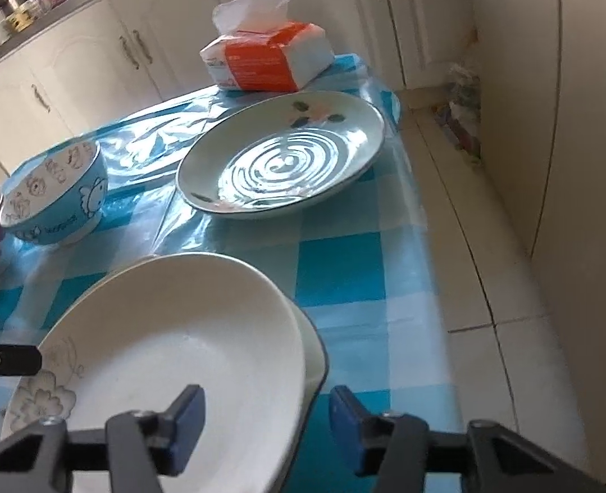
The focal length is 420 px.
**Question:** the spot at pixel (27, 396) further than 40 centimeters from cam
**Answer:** No.

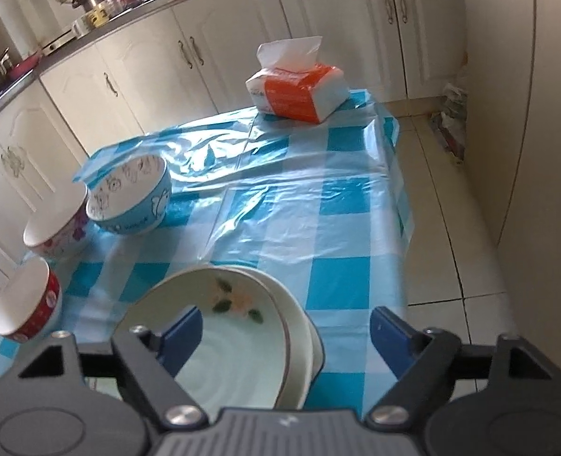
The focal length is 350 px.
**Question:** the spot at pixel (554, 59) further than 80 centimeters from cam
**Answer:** No.

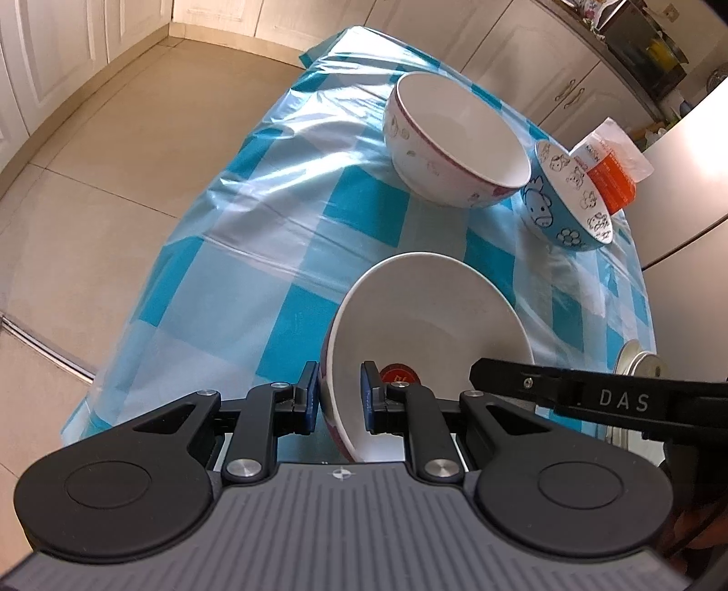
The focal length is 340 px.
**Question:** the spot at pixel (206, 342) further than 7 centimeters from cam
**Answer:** Yes.

